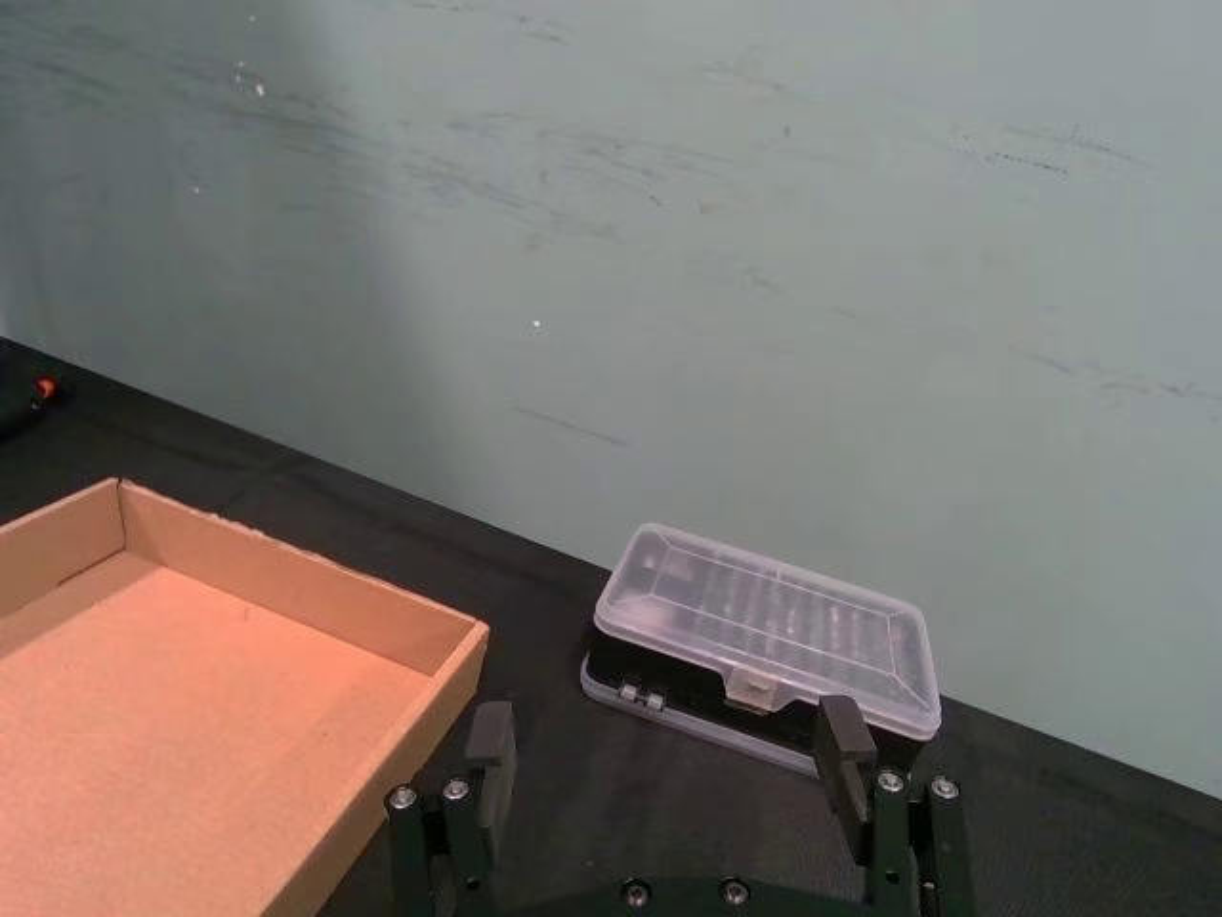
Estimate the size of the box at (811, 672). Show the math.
Physical size: about 15.6 cm
Edge pixels: (598, 601), (940, 715)
Apparent size = sqrt((940 - 598)^2 + (715 - 601)^2) = 360 px
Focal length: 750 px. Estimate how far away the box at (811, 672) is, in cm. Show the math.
Depth = focal length * physical size / apparent size = 750 * 15.6 / 360 = 32.5 cm
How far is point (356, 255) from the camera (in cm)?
73.7
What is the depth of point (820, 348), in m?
0.616
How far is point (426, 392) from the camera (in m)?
0.769
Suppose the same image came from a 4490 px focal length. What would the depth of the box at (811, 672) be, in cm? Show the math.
Depth = focal length * physical size / apparent size = 4490 * 15.6 / 360 = 194.6 cm
